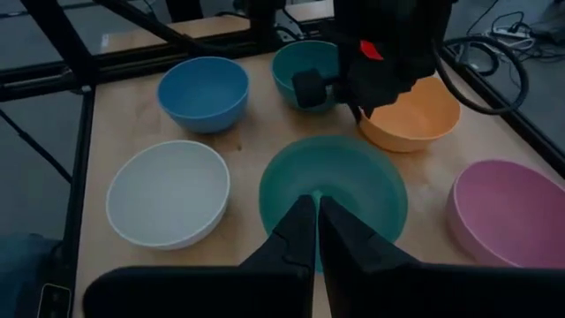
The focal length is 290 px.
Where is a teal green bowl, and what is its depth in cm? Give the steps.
Pixel: (330, 166)
Opposite edges: (261, 182), (405, 191)
Apparent size = √((405 - 261)² + (191 - 182)²) = 144 px
Physical size ≈ 18.0 cm
Distance from the camera = focal length × physical size / apparent size = 290 × 18.0 / 144 = 36.2 cm
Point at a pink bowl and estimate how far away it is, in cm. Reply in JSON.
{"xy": [507, 201], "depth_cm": 39.8}
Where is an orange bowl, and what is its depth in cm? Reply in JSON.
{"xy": [412, 122], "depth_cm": 51.4}
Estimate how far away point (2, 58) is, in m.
1.777
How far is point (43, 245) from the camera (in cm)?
36.6
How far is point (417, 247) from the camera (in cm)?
38.8
